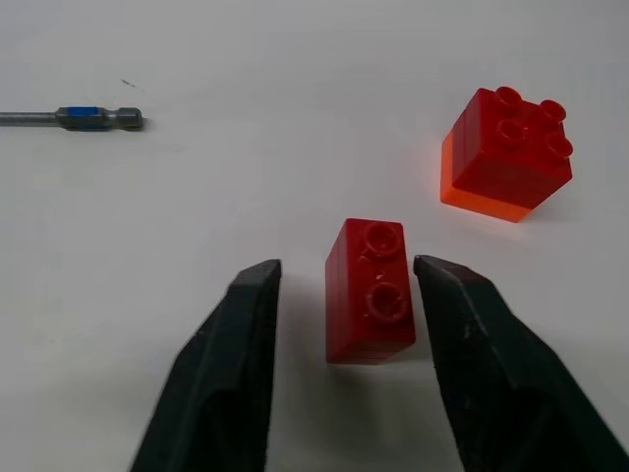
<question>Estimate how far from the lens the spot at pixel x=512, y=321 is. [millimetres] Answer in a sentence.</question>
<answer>In this image, the depth of the spot at pixel x=512, y=321 is roughly 68 millimetres.</answer>
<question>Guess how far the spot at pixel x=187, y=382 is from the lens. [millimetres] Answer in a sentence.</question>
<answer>The spot at pixel x=187, y=382 lies at roughly 62 millimetres from the camera.</answer>
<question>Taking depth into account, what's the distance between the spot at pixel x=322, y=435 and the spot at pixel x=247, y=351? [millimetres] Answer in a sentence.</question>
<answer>Measured in 3D, the distance from the spot at pixel x=322, y=435 to the spot at pixel x=247, y=351 is 49 millimetres.</answer>
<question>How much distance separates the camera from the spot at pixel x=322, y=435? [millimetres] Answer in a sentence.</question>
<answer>From the lens, the spot at pixel x=322, y=435 is about 100 millimetres away.</answer>
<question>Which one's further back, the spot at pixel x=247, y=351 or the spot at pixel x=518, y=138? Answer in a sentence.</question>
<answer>Given the spot at pixel x=247, y=351 and the spot at pixel x=518, y=138, the farther one from the lens is the spot at pixel x=518, y=138.</answer>
